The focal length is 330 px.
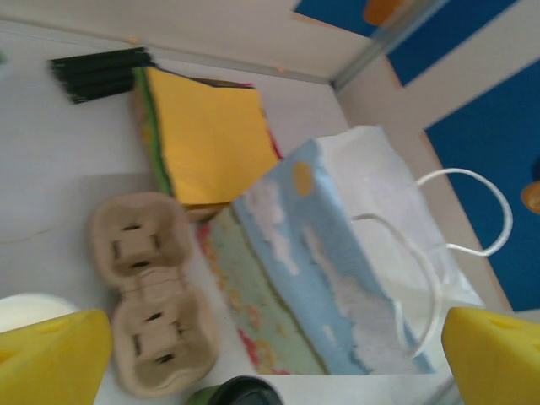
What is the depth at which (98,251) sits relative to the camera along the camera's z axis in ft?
1.089

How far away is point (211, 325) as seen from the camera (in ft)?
1.207

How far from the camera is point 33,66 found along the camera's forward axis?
439 millimetres

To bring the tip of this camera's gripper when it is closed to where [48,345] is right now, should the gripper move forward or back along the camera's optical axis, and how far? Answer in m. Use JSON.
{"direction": "back", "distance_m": 0.023}

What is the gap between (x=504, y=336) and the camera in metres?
0.071

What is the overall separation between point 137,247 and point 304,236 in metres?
0.211

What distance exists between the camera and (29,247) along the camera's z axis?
1.171 feet

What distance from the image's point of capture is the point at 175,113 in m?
0.450

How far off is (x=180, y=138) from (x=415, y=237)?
314mm

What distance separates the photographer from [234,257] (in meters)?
0.403

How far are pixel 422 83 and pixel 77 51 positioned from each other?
0.677 meters

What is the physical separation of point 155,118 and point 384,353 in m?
0.373

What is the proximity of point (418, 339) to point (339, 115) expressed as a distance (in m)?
0.651

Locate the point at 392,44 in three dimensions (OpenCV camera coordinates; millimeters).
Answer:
(287, -371, 774)

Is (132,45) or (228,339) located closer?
(228,339)

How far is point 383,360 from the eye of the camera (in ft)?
0.912

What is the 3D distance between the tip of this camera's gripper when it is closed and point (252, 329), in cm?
35.4

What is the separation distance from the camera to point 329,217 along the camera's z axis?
10.66 inches

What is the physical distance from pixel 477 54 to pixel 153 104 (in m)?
0.627

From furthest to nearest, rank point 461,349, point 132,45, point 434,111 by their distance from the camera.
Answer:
point 434,111 > point 132,45 > point 461,349

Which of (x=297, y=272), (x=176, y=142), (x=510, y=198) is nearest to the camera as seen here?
(x=297, y=272)

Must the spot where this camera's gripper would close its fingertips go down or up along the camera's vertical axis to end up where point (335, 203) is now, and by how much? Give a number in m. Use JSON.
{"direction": "up", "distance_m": 0.033}

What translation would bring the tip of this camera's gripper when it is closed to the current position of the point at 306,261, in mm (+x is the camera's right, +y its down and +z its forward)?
(33, 22, 221)

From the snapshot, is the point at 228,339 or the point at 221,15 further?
the point at 221,15

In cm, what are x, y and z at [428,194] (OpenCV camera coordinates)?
(35.9, -1.7, 75.2)

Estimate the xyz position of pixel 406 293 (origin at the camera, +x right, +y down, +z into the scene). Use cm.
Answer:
(14.7, 9.9, 35.8)

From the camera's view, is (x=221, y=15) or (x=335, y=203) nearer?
(x=335, y=203)
